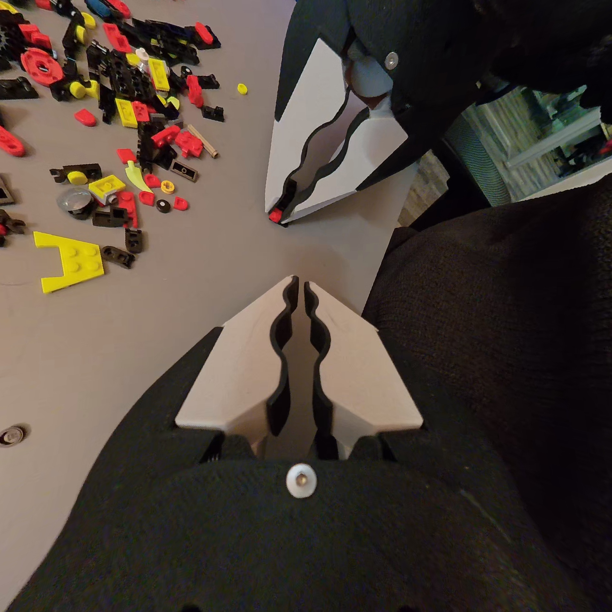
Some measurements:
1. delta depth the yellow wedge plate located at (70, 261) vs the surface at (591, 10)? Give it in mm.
~76 mm
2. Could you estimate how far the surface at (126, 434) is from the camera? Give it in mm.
~62 mm
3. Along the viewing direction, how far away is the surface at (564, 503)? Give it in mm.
~122 mm
